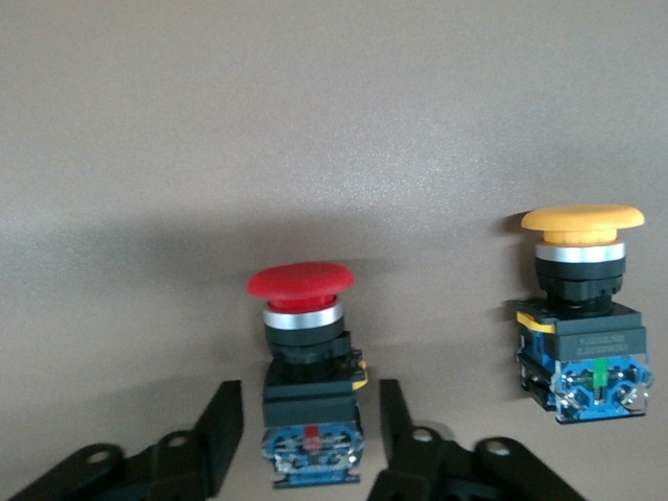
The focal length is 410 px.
Prompt: Say the depth of the surface at [46, 74].
(A) 0.15 m
(B) 1.06 m
(C) 0.56 m
(D) 0.29 m
Response: A

Prompt: From the yellow-capped button at [583, 303], how far is the surface at [10, 332]?
(A) 0.22 m
(B) 0.39 m
Response: A

Prompt: Looking at this photo, what's the depth of the surface at [10, 332]?
(A) 0.16 m
(B) 0.06 m
(C) 0.10 m
(D) 0.04 m
Response: A

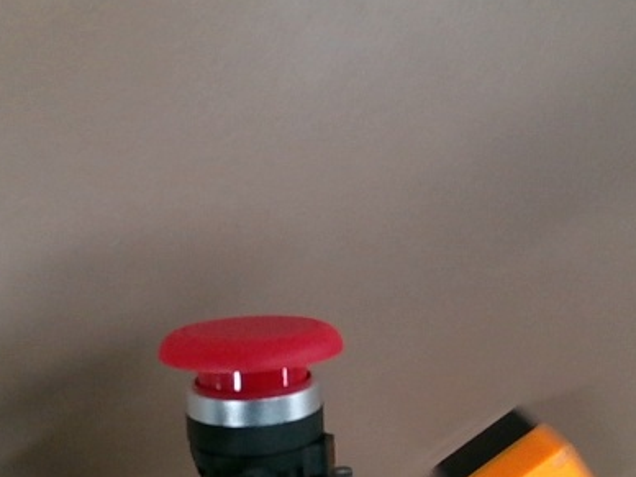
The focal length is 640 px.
Prompt: Say the depth of the surface at [420, 27].
(A) 1.60 m
(B) 0.99 m
(C) 0.38 m
(D) 0.62 m
Response: C

Prompt: From the surface at [207, 354], how far is the red button at [251, 389]? (in m)
Response: 0.01 m

Prompt: Looking at this photo, what's the depth of the surface at [207, 354]?
(A) 0.13 m
(B) 0.08 m
Response: A

